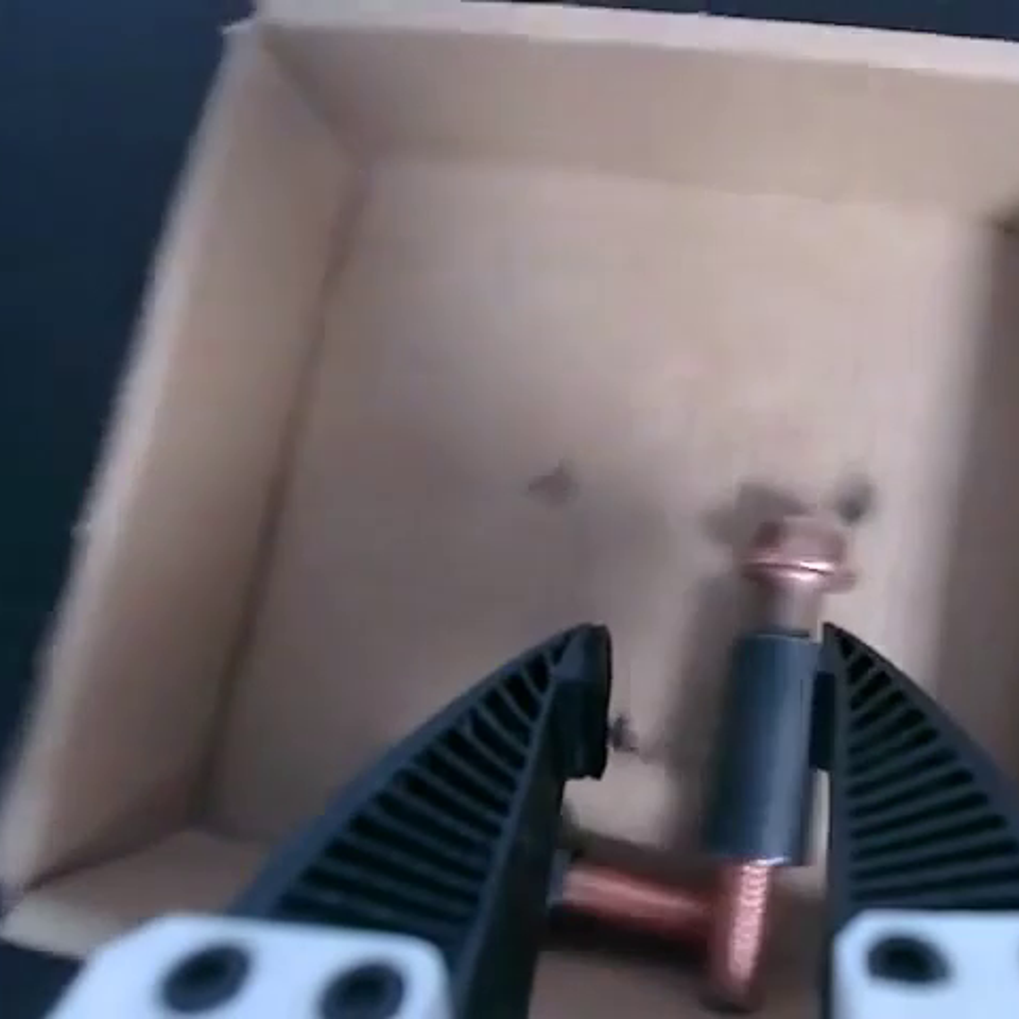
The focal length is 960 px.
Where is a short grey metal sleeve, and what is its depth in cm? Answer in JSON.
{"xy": [756, 818], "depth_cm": 15.2}
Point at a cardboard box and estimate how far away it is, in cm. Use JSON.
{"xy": [671, 264], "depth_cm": 18.8}
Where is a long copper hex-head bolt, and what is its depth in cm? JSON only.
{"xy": [795, 557], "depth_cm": 16.6}
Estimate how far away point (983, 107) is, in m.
0.148
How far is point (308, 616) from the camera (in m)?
0.191
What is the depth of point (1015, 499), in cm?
16.9
